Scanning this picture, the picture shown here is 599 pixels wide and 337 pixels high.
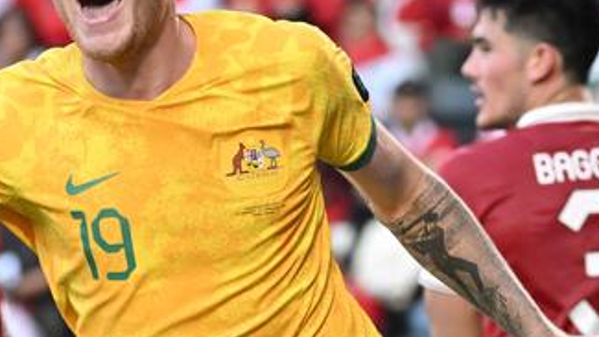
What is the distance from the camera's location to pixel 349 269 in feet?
39.9

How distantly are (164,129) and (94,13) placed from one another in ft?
0.97

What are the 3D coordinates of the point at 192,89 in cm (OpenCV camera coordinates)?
(-23, -17, 480)

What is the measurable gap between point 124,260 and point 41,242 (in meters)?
0.21

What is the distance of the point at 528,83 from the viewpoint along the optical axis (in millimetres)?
6272

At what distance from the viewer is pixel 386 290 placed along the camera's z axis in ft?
39.3

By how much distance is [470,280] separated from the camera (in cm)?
516

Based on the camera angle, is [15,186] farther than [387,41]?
No

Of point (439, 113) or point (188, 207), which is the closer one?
point (188, 207)

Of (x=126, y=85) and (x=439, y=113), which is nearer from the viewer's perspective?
(x=126, y=85)

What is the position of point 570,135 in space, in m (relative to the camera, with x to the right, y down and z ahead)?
(0.74, -0.09, 6.05)

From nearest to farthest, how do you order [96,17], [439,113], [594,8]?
[96,17]
[594,8]
[439,113]

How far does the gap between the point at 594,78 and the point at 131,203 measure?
28.1ft

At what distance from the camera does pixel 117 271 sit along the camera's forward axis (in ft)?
15.5

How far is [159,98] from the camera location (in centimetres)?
478

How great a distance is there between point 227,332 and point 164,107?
0.51 metres

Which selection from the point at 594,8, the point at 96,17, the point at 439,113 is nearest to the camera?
the point at 96,17

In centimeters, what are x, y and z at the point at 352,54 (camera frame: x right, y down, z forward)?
(34, -72, 1383)

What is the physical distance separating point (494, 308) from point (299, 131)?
0.68 meters

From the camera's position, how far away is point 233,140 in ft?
15.7

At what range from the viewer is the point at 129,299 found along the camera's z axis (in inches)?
186

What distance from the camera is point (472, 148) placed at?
6083 mm

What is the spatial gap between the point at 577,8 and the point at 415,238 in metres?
1.44
